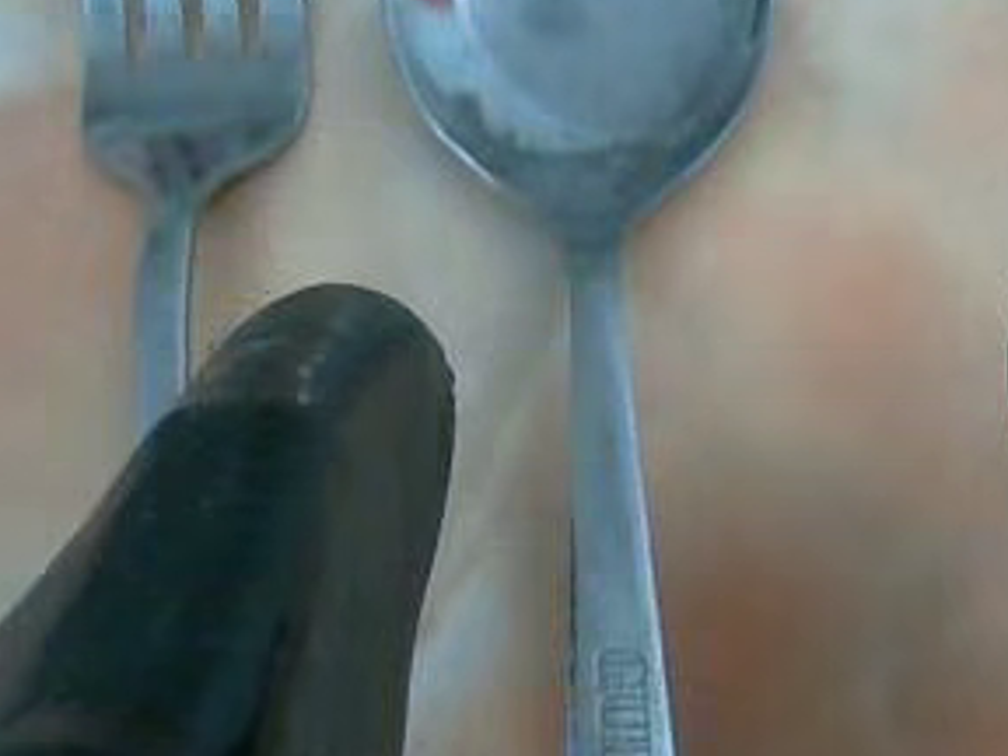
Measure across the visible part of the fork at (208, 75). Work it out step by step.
Physical span ≈ 2.4 cm
Endpoints: (87, 80), (311, 71)
Apparent span = √((311 − 87)² + (80 − 71)²) = 224 px
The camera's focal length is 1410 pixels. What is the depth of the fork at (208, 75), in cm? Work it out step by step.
Distance = focal length × physical span ÷ apparent span = 1410 × 2.4 ÷ 224 = 15.1 cm
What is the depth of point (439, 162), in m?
0.148
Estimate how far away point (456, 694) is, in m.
0.121
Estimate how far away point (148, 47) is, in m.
0.152
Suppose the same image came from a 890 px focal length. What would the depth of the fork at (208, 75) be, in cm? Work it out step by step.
Distance = focal length × physical span ÷ apparent span = 890 × 2.4 ÷ 224 = 9.5 cm
